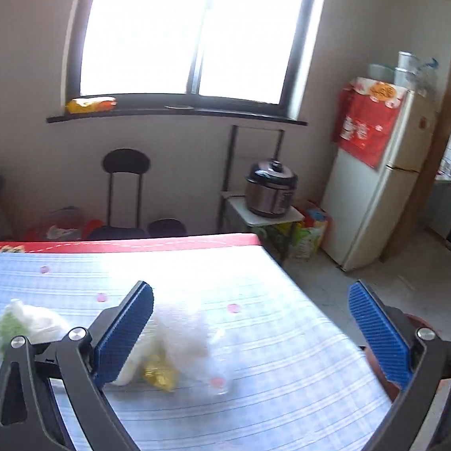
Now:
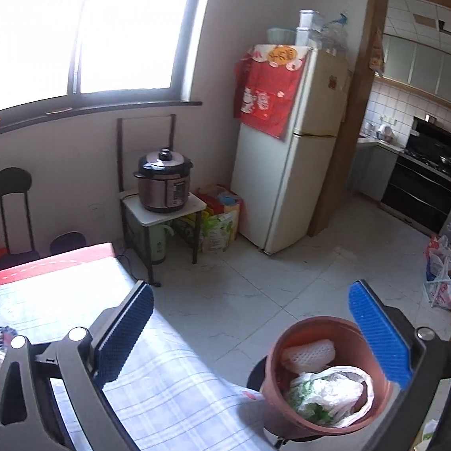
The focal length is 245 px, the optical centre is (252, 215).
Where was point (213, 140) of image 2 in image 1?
[311, 159]
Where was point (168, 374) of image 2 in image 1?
[321, 332]
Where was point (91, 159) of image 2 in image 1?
[203, 157]
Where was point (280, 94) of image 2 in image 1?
[378, 128]
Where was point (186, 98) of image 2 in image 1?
[294, 117]
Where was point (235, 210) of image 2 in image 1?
[323, 226]
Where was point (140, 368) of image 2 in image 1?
[296, 329]
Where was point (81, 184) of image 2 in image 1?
[189, 178]
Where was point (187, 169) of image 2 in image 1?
[294, 183]
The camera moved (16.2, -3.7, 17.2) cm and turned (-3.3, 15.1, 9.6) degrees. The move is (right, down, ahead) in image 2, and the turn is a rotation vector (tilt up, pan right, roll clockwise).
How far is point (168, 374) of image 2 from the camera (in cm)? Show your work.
Match in image 1: (321, 332)
Lens distortion: too large to triangulate
Depth by eye ~ 26.7 cm
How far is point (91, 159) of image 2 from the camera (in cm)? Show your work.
Match in image 1: (203, 157)
Lens distortion: too large to triangulate
Depth by eye ~ 107.1 cm
